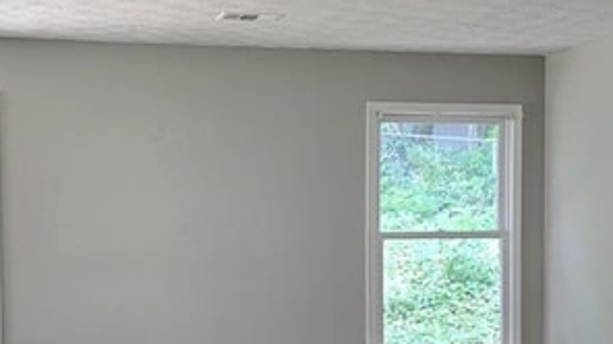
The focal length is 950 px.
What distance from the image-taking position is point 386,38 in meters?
5.04

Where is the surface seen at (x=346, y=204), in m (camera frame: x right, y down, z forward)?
(0.23, 0.18, 5.42)

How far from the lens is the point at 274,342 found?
5284 mm

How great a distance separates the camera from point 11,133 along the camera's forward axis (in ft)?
16.0

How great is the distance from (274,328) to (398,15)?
1892 mm

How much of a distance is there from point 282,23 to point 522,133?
182 centimetres

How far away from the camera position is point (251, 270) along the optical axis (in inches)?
207

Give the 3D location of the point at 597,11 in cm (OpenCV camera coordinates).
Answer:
(130, -71, 441)

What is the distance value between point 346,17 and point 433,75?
1238 mm

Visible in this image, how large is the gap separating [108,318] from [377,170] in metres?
1.72

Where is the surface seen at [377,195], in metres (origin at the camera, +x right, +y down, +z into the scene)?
(0.40, 0.14, 5.46)

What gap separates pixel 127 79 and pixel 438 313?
2237mm

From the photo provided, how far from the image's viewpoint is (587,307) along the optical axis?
5.34 metres

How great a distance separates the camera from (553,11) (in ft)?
14.4

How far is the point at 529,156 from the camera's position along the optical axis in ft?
18.7

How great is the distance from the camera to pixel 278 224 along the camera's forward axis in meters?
5.31

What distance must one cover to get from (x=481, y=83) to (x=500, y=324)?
1.42 m

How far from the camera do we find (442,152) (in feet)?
18.4
